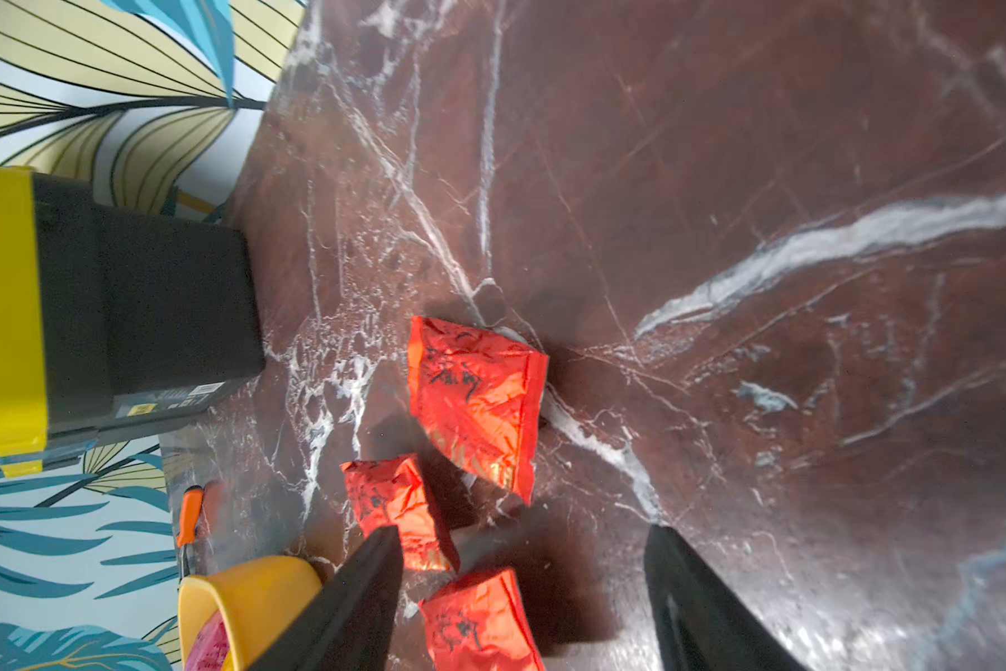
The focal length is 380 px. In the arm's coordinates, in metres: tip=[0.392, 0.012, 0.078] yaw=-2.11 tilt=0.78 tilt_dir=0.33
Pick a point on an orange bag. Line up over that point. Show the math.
Orange bag: at (480, 637)
Spot straight below the gripper: (624, 471)
Error right in the picture ≈ -0.053 m
Error up in the picture ≈ -0.070 m
Picture right, in the arm's axes = (cos(yaw), sin(yaw)) = (cos(-2.11), sin(-2.11)) = (-0.513, -0.858)
Picture up, in the arm's axes = (-sin(yaw), cos(yaw)) = (0.858, -0.513)
Move = error right × picture right + error up × picture up = -0.053 × (-0.513, -0.858) + (-0.070) × (0.858, -0.513) = (-0.033, 0.081) m
Target = tip + move = (0.392, 0.012) + (-0.033, 0.081) = (0.359, 0.093) m
Length of the move = √((-0.033)² + 0.081²) = 0.087 m
Lined up already (within 0.02 m)? 0.087 ≥ 0.02, so no
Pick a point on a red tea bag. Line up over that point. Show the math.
Red tea bag: at (476, 376)
Spot straight below the gripper: (624, 471)
Error right in the picture ≈ -0.051 m
Error up in the picture ≈ 0.033 m
Picture right, in the arm's axes = (cos(yaw), sin(yaw)) = (cos(-2.11), sin(-2.11)) = (-0.513, -0.858)
Picture up, in the arm's axes = (-sin(yaw), cos(yaw)) = (0.858, -0.513)
Move = error right × picture right + error up × picture up = -0.051 × (-0.513, -0.858) + 0.033 × (0.858, -0.513) = (0.054, 0.027) m
Target = tip + move = (0.392, 0.012) + (0.054, 0.027) = (0.446, 0.039) m
Length of the move = √(0.054² + 0.027²) = 0.060 m
Lined up already (within 0.02 m)? 0.060 ≥ 0.02, so no
